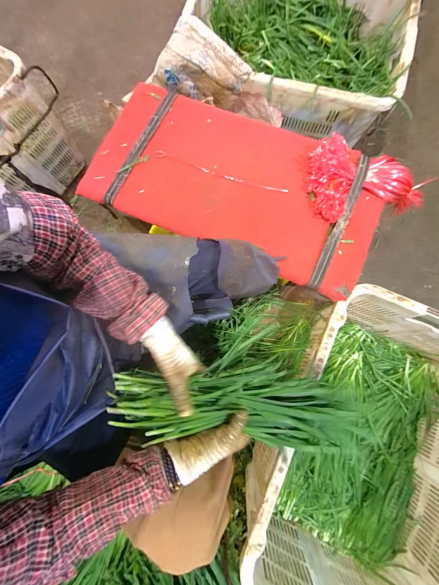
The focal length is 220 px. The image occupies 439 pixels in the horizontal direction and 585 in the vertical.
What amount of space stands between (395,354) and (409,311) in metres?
0.263

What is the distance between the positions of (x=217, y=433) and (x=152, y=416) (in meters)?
0.110

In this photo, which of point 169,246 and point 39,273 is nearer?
point 39,273

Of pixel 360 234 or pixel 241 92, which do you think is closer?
pixel 360 234

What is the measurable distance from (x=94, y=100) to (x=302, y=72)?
94.2 centimetres

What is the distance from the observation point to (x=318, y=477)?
0.651m

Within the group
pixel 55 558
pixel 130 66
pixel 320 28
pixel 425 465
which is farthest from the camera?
pixel 130 66

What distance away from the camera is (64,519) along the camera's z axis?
27.6 cm

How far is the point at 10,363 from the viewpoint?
0.211m

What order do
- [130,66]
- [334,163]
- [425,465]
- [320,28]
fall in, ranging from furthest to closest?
[130,66] → [320,28] → [425,465] → [334,163]

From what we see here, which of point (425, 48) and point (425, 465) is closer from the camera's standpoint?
point (425, 465)

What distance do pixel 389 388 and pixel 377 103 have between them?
0.832 metres

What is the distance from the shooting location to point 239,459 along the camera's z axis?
2.448 feet

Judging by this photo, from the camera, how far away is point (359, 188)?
51.7 cm

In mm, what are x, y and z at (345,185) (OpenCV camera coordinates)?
(291, -246, 508)

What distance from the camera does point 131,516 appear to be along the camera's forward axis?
297 mm

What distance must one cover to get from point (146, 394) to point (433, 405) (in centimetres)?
82.6

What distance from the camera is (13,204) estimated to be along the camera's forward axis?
0.230 metres

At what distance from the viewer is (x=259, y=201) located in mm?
539

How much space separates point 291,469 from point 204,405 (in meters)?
0.507

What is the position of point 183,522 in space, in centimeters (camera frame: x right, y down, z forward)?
(-6.0, 37.9, 36.4)

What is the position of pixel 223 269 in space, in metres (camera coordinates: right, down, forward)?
(0.008, -0.042, 0.401)

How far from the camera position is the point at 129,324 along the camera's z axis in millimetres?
334
